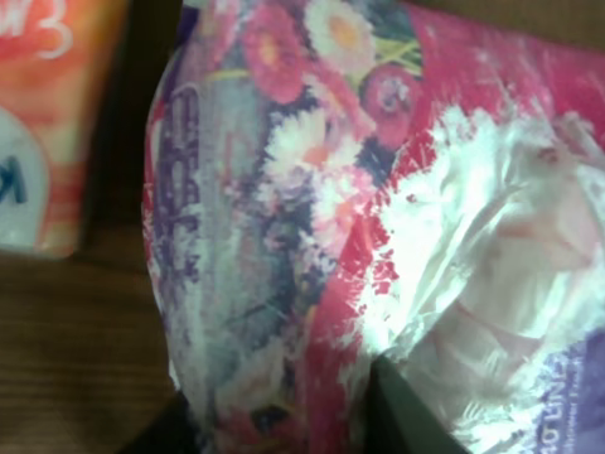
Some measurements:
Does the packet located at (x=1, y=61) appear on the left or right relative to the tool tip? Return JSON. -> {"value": "left"}
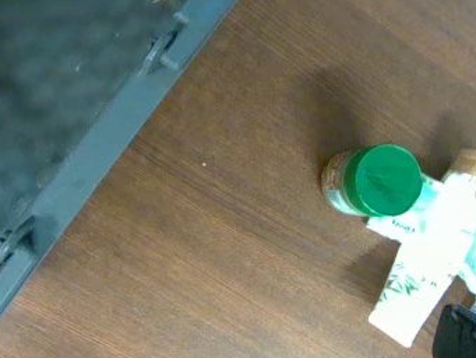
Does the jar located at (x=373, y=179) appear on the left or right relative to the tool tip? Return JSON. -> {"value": "right"}
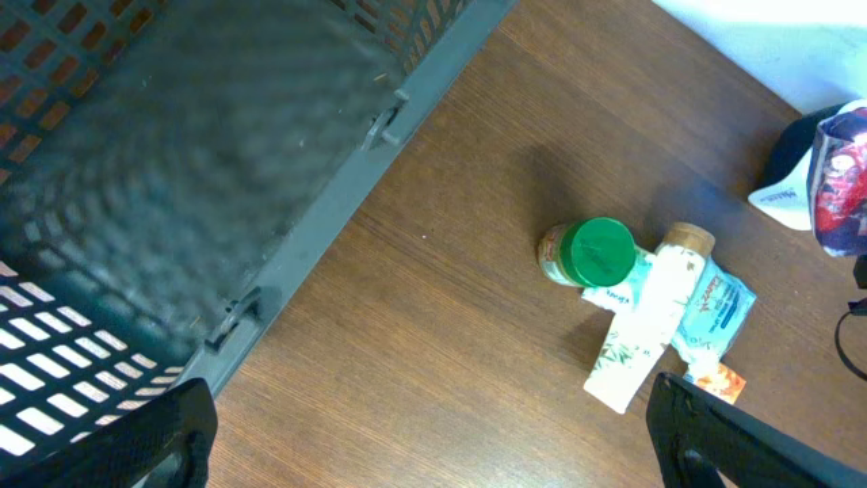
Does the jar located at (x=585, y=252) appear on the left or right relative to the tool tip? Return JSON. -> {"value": "right"}
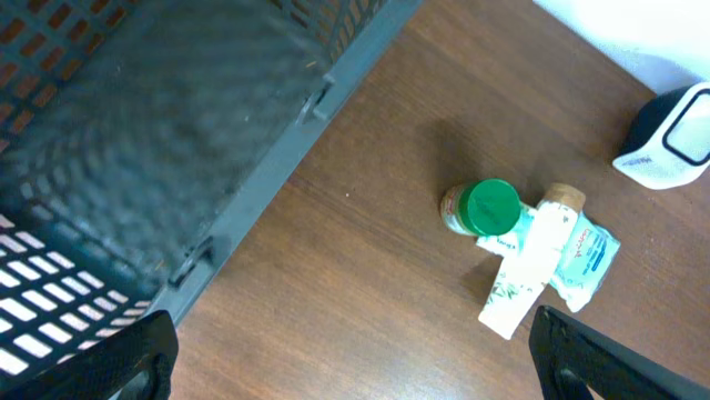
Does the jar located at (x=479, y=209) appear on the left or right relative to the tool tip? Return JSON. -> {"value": "right"}
